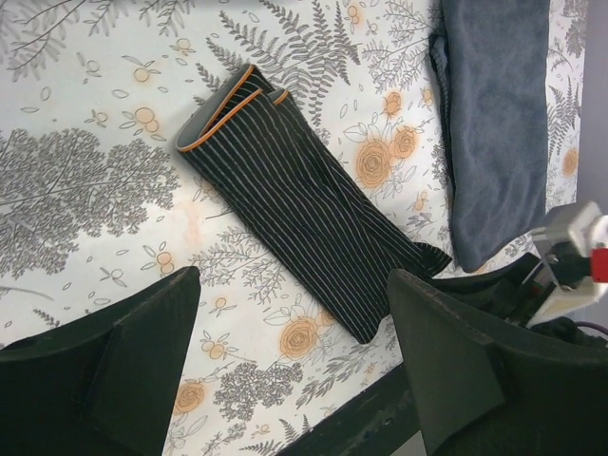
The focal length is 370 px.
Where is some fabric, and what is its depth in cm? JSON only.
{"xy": [488, 57], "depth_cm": 35.2}
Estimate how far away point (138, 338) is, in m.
0.094
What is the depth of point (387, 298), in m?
0.364
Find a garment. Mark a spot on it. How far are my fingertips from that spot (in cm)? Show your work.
Where the fingertips would meet: pixel (293, 276), depth ≈ 14.9 cm
Garment: pixel (250, 142), depth ≈ 24.8 cm
Ahead = object depth − fingertip depth = 24.8 − 14.9 = 9.9 cm
Right of the fingertips ≈ -2.9 cm
Down from the fingertips ≈ -7.7 cm
Total distance = √(ahead² + right² + down²) = √(9.9² + (-2.9)² + (-7.7)²) = 12.9 cm
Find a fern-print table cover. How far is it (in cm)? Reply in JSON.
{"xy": [104, 211], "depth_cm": 23.5}
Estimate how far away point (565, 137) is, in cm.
49.8
